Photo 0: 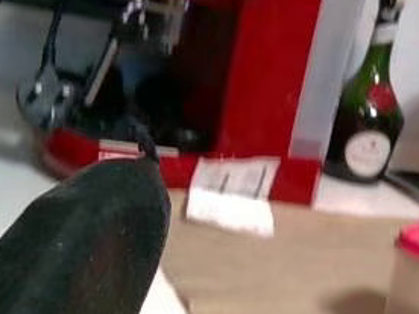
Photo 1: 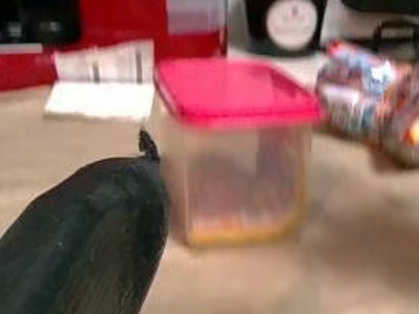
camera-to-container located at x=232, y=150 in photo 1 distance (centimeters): 25.6
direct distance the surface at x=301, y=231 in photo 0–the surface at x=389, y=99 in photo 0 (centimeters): 26.8
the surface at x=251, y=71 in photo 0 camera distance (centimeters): 52.1
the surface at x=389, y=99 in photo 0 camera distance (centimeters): 70.0
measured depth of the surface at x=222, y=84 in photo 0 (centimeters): 52.8
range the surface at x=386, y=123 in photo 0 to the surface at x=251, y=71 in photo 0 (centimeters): 24.7
